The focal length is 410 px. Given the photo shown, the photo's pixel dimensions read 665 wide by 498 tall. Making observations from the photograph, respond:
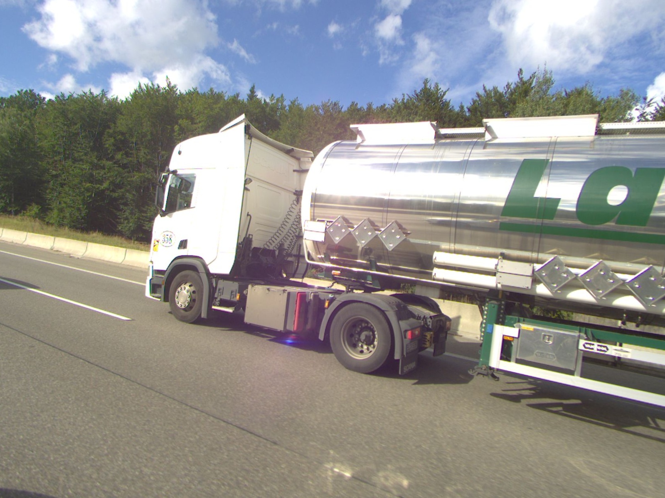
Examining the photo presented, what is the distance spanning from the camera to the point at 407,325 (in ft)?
18.2

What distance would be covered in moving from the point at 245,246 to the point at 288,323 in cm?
154

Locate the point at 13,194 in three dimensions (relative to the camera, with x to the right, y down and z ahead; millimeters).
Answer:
(-51558, -8539, 64510)

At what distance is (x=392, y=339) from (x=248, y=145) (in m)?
4.17

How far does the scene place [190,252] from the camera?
26.9ft

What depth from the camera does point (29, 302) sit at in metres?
7.59

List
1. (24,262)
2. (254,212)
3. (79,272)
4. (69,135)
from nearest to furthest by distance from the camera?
1. (254,212)
2. (79,272)
3. (24,262)
4. (69,135)

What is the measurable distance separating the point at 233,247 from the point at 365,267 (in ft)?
7.91

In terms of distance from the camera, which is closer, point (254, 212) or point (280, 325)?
point (280, 325)

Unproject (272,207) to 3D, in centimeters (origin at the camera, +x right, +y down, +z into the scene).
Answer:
(-101, -68, 688)

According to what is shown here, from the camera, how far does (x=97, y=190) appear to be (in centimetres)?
5776

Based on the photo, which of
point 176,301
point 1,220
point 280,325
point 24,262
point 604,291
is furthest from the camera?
point 1,220

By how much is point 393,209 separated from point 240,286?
291 cm

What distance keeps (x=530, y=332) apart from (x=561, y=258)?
97cm

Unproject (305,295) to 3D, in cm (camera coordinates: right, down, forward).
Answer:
(-44, 71, 653)

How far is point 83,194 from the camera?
57266mm

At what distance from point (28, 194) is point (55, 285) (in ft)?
230

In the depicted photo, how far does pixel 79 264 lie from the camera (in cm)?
1749

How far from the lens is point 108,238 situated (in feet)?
184

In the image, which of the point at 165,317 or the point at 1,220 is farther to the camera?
the point at 1,220

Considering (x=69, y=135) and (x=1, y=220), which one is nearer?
(x=1, y=220)

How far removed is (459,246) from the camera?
5525 millimetres

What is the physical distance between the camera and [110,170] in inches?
2269
